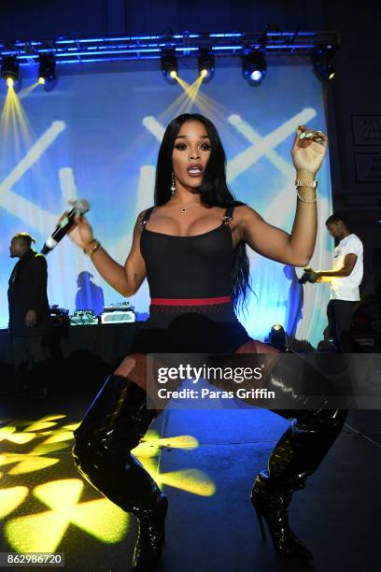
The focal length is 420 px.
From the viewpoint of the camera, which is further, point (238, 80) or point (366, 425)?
point (238, 80)

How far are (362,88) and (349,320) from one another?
489 centimetres

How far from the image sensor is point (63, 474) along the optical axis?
2.29 meters

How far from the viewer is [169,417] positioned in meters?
3.43

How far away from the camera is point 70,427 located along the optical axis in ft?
10.5

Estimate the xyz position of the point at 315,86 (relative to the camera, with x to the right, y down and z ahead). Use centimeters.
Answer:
(206, -329, 686)

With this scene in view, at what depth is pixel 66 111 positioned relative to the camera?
21.9 feet

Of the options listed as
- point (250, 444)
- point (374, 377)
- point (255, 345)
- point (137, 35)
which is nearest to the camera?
point (255, 345)

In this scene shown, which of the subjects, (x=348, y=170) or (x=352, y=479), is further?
(x=348, y=170)

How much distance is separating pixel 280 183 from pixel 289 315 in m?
2.14

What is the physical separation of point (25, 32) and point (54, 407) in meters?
6.42

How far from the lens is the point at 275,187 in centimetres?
675

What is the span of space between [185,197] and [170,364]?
2.26ft

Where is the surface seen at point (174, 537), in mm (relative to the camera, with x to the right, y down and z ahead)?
(-64, 980, 1617)

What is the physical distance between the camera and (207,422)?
321 cm

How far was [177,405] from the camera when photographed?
2.93 meters

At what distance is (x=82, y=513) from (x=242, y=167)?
5.87m

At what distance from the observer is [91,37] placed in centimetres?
606

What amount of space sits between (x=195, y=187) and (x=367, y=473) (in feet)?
5.53

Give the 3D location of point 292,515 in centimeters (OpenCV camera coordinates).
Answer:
(43, 96, 174)

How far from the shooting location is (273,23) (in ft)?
21.9

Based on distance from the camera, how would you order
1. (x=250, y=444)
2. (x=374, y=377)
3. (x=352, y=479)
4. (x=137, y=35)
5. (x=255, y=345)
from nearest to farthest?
(x=255, y=345)
(x=352, y=479)
(x=250, y=444)
(x=374, y=377)
(x=137, y=35)

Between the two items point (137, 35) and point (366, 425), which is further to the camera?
point (137, 35)
